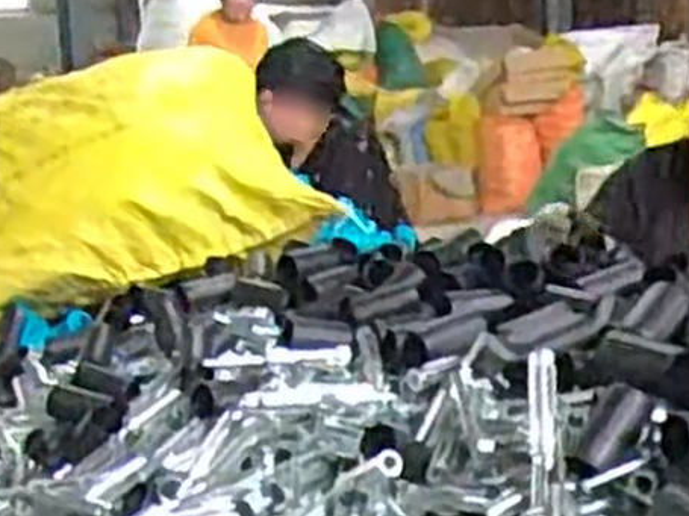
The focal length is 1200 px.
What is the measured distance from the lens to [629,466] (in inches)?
30.78

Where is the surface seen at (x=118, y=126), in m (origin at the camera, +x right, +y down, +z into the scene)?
(-0.283, -0.166, 1.491)

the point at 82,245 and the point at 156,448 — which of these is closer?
the point at 156,448

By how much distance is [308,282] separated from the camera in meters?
1.181

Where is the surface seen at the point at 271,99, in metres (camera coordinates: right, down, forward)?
(-0.172, -0.374, 2.831)

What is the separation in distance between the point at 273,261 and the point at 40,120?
1.397ft

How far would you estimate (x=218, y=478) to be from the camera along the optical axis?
100.1 centimetres

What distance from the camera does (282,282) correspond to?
121.6 cm

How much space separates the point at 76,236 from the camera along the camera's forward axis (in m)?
1.511

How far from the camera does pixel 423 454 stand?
953 millimetres

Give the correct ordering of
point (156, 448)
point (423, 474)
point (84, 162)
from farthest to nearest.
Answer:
point (84, 162) > point (156, 448) > point (423, 474)

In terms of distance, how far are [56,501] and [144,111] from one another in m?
0.630

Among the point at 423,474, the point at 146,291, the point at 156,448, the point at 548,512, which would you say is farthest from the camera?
the point at 146,291

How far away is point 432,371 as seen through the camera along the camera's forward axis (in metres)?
0.979

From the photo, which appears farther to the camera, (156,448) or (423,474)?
(156,448)

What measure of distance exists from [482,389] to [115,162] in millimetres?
731

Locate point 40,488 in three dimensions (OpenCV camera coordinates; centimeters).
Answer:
(-27.4, 20.7, 105.2)

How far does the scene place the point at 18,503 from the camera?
1.063 metres

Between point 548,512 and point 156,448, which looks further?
point 156,448

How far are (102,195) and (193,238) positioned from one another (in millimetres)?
128

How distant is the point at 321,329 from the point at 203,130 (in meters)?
0.473

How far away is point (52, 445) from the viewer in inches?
43.82

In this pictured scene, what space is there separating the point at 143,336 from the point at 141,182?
0.351 meters
